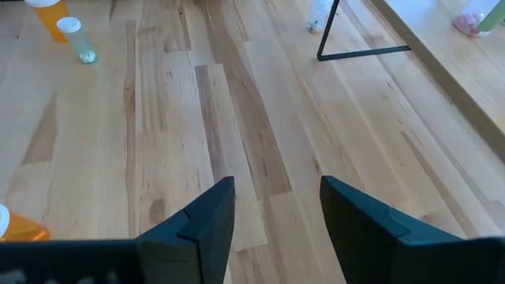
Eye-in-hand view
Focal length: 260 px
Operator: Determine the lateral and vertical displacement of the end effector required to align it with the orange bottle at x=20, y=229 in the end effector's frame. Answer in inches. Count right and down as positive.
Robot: [-9.0, 4.0]
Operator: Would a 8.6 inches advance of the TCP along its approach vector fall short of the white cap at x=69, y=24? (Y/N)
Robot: Y
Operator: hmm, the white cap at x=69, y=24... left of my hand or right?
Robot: left
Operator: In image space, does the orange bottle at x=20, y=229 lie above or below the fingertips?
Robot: below
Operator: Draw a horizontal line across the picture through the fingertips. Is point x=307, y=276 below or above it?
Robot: below
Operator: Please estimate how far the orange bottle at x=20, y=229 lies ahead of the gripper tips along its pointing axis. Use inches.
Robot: 3.6
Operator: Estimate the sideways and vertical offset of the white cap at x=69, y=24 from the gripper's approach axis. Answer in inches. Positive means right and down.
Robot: [-10.5, -3.3]
